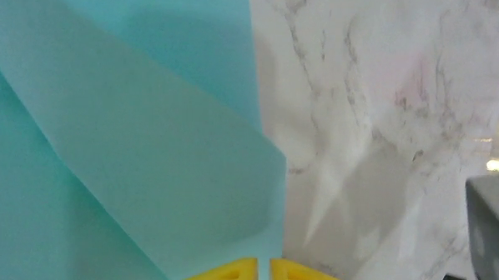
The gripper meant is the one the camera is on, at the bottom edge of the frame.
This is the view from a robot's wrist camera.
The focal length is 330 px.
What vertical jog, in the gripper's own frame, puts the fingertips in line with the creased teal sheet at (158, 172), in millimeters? Up by 25 millimeters.
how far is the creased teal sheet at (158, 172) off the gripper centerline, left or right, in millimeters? Left by 32 millimeters.
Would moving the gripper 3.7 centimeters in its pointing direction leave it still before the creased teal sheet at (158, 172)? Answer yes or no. No.
